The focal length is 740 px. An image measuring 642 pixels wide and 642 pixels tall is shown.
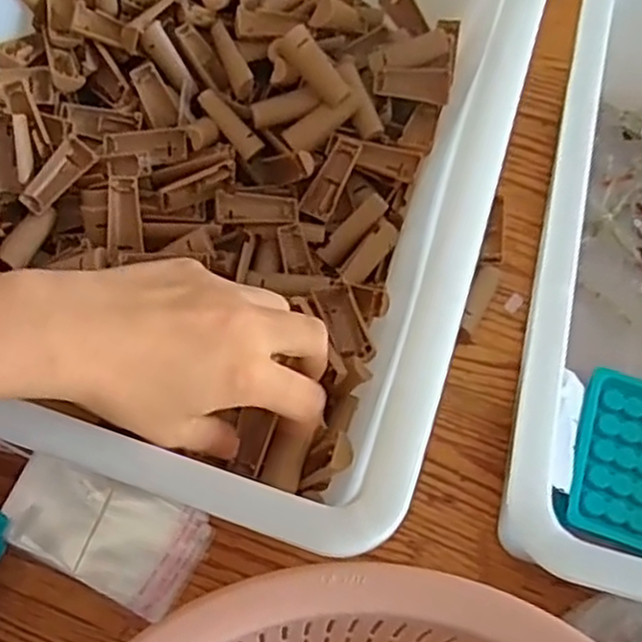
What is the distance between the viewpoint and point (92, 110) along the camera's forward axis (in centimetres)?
45.4

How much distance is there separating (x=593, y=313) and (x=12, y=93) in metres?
0.37

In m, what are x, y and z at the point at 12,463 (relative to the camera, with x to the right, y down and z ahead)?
(-0.177, 0.082, 0.397)

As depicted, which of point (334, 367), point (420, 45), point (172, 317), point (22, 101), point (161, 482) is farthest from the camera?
point (420, 45)

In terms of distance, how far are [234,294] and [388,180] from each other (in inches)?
7.82

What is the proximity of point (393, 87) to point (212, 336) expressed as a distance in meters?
0.27

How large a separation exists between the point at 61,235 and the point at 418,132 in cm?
23.4

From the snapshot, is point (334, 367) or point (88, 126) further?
point (88, 126)

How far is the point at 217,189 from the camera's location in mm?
444

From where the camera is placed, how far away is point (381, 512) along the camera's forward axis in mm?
296

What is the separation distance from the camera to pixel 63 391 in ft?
0.86

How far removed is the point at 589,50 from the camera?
1.379ft

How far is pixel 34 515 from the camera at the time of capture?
0.38m

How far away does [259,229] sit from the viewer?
45.5 centimetres

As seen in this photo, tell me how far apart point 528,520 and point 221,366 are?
14.3 centimetres

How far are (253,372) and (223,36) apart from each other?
262 mm

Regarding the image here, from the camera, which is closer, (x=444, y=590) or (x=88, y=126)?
(x=444, y=590)

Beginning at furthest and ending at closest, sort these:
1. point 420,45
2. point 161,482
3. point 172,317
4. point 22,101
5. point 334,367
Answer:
1. point 420,45
2. point 22,101
3. point 334,367
4. point 161,482
5. point 172,317

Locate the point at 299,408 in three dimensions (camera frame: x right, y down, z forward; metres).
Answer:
(-0.010, 0.037, 0.310)

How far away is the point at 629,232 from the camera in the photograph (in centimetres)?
49.2

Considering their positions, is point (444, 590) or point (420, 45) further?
point (420, 45)

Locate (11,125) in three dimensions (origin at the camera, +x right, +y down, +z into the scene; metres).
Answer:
(-0.179, -0.112, 0.411)

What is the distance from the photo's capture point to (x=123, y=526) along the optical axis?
0.39 metres
